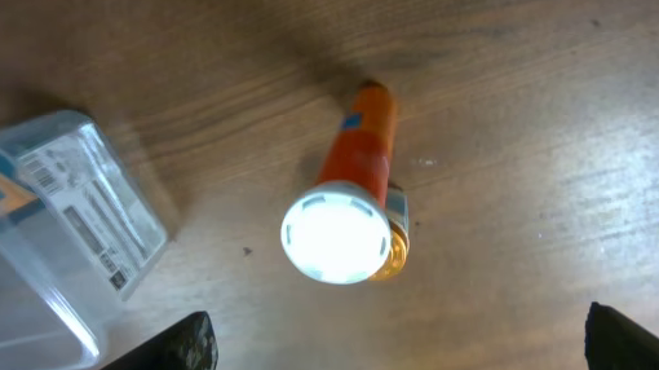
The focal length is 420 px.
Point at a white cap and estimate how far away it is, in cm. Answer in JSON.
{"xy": [334, 225], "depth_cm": 12.5}
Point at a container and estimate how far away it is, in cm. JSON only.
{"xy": [70, 233], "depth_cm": 21.9}
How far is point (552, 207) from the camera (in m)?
0.272
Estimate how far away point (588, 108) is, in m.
0.241
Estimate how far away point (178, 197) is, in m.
0.288
